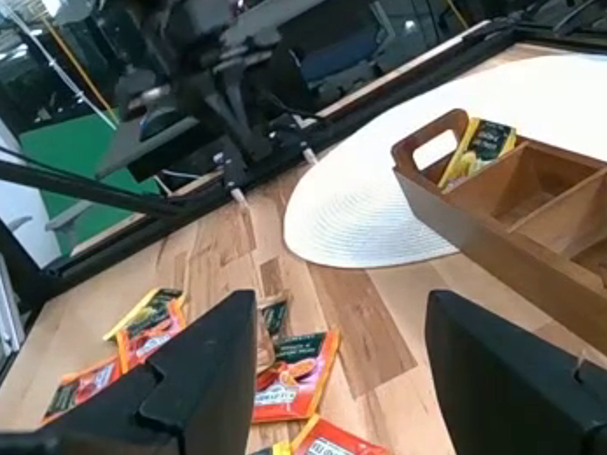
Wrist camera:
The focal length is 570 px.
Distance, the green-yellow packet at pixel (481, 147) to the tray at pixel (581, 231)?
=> 4.8 inches
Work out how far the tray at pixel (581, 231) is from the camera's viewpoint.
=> 12.9 inches
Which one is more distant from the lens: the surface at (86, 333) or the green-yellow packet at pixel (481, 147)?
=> the surface at (86, 333)
